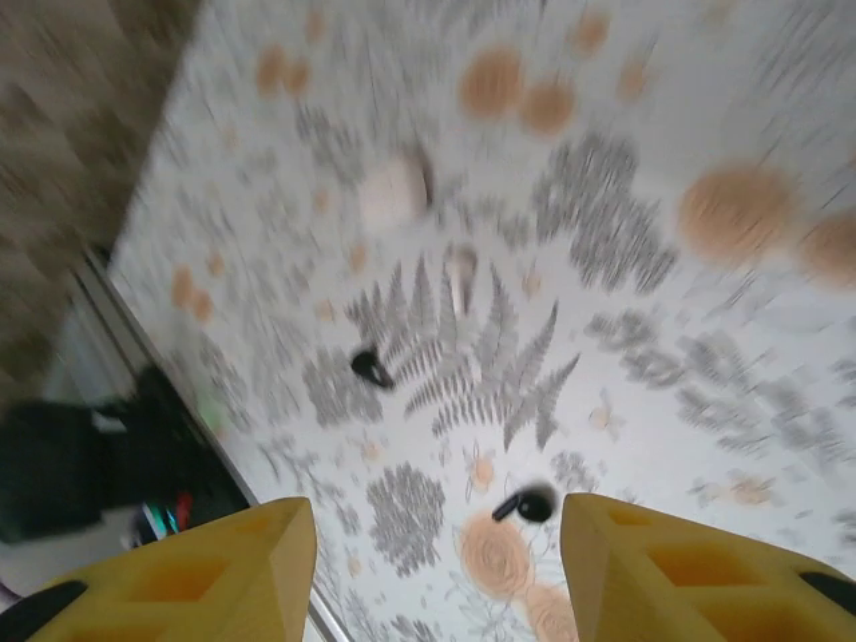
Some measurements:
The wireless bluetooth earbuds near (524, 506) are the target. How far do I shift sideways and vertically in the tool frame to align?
Right 0.045 meters and down 0.115 meters
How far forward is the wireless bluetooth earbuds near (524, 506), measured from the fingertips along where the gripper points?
0.120 meters
